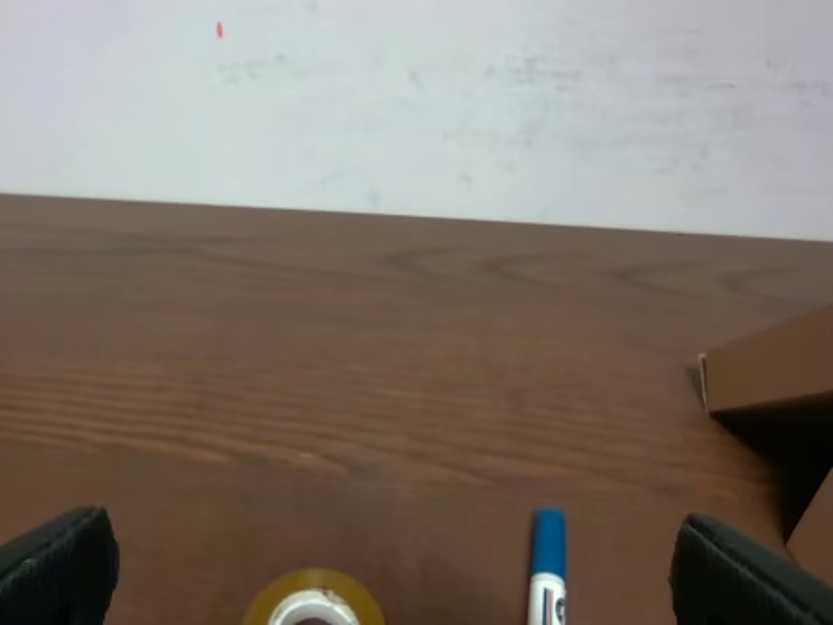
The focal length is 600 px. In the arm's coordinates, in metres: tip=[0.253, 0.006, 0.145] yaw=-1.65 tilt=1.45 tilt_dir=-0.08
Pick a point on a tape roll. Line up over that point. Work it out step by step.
Tape roll: pixel (317, 611)
Spot straight below the gripper: below the image
Offset right in the image ≈ -0.025 m
Offset up in the image ≈ 0.076 m
Image right, in the arm's axes = (cos(yaw), sin(yaw)) = (cos(-1.65), sin(-1.65)) = (-0.079, -0.997)
Image up, in the arm's axes = (-sin(yaw), cos(yaw)) = (0.997, -0.079)
Move = offset right · image right + offset up · image up = -0.025 · (-0.079, -0.997) + 0.076 · (0.997, -0.079) = (0.078, 0.019) m
New position = tip + move = (0.253, 0.006) + (0.078, 0.019) = (0.331, 0.025) m
Distance to move = √(0.078² + 0.019²) = 0.080 m
Already lined up (within 0.02 m)? 0.080 ≥ 0.02, so no
